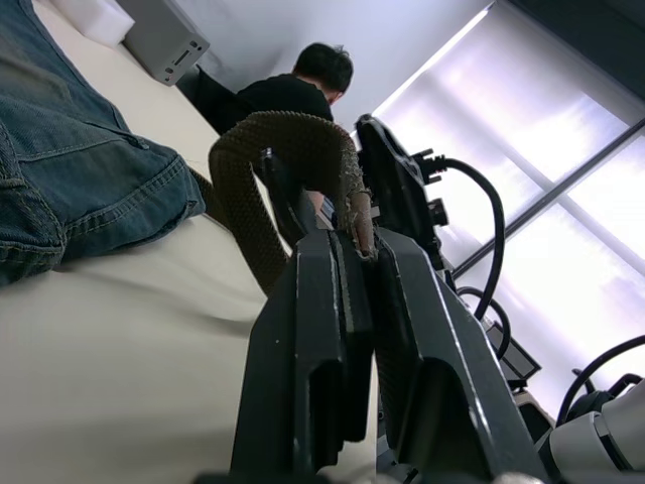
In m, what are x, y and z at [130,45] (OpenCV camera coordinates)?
(-0.330, -0.343, 0.696)

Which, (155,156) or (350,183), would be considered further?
(155,156)

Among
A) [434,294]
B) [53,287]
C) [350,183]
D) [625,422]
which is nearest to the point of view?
[434,294]

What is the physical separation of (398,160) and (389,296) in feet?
0.619

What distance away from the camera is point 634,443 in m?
0.261

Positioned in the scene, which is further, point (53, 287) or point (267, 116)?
point (53, 287)

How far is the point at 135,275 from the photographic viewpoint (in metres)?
0.254

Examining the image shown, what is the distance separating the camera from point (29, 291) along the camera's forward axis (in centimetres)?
18.7

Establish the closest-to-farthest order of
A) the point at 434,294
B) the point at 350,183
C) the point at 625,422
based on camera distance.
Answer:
the point at 434,294 < the point at 350,183 < the point at 625,422

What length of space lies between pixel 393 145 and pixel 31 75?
10.84 inches

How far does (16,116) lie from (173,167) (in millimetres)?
131

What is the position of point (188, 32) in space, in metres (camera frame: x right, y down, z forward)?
(-0.224, -0.361, 0.687)

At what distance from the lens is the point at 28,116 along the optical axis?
25.7 cm

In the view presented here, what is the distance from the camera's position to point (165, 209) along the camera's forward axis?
321 mm

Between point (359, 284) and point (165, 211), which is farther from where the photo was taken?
point (165, 211)

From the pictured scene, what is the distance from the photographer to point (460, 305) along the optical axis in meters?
0.066

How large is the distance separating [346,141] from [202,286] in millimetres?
216

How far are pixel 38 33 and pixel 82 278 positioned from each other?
1.063 feet

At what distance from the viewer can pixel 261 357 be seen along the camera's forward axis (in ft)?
0.205

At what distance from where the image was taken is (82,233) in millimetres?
234

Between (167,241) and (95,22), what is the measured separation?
0.449 metres

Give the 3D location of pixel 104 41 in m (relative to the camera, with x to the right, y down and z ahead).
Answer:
(-0.325, -0.303, 0.602)

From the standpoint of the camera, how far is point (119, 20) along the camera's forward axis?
599 mm
